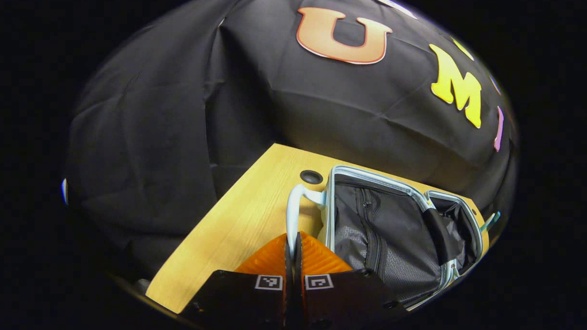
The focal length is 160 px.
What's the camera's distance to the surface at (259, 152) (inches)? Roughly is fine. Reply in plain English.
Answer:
Measured from the camera, the surface at (259, 152) is 19 in away.
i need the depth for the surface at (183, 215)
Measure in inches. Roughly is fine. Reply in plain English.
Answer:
The distance from the camera to the surface at (183, 215) is 17 in.
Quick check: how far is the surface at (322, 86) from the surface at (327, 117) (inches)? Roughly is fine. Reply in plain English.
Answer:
The surface at (322, 86) and the surface at (327, 117) sit about 4 in from each other.
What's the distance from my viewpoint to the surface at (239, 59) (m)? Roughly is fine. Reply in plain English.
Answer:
The camera sees the surface at (239, 59) at a depth of 0.33 m.
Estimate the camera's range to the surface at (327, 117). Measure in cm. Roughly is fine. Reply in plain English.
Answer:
Along the camera's viewing axis, the surface at (327, 117) is 38 cm out.
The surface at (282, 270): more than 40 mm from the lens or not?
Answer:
Yes
